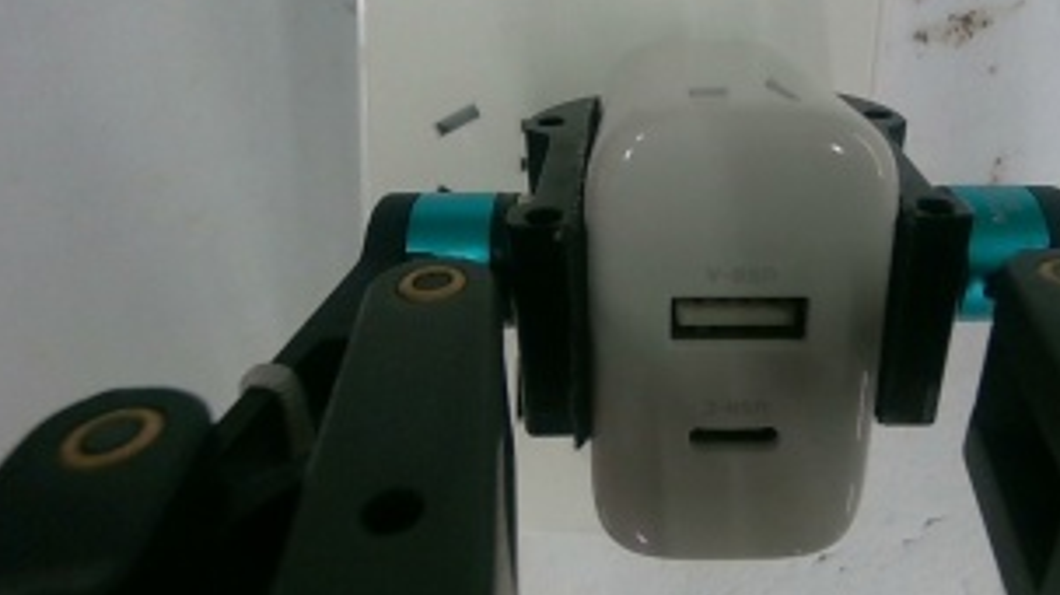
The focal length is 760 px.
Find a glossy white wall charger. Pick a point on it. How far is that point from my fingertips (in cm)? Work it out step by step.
Where the fingertips would meet: at (706, 246), depth ≈ 11.2 cm
Glossy white wall charger: at (743, 183), depth ≈ 8.2 cm
Forward = object depth - fingertip depth = 8.2 - 11.2 = -3.0 cm
Right of the fingertips ≈ 0.2 cm
Down from the fingertips ≈ -0.8 cm
Total distance = sqrt(forward^2 + right^2 + down^2) = sqrt((-3.0)^2 + 0.2^2 + (-0.8)^2) = 3.1 cm
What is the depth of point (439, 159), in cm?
12.6
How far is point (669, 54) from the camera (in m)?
0.11
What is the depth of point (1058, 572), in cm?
6.3
